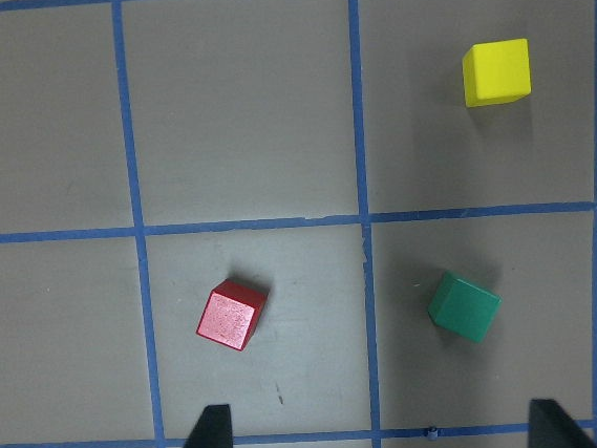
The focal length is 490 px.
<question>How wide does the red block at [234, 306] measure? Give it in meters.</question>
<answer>0.051m.</answer>
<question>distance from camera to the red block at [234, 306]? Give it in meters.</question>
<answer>0.472m.</answer>
